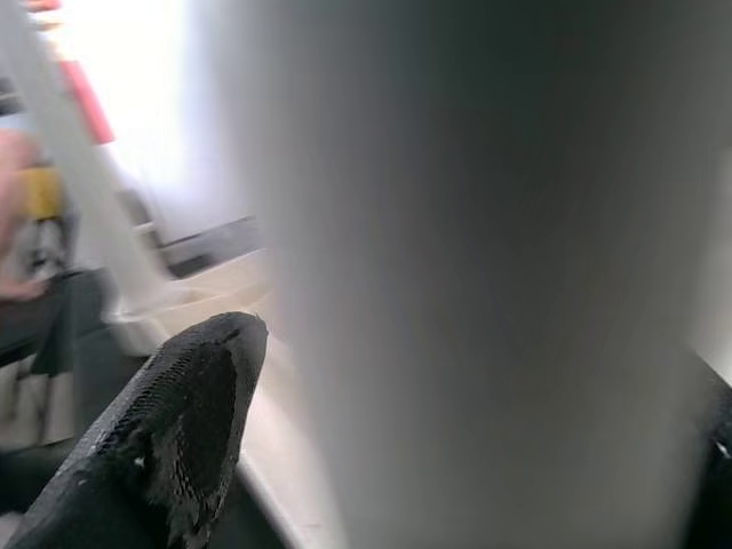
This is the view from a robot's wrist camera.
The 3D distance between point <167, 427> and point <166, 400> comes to 4 mm.
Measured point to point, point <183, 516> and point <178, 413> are 14 mm apart.
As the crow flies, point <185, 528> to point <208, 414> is 16 mm.
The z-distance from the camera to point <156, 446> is 63 mm.
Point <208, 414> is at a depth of 72 mm.
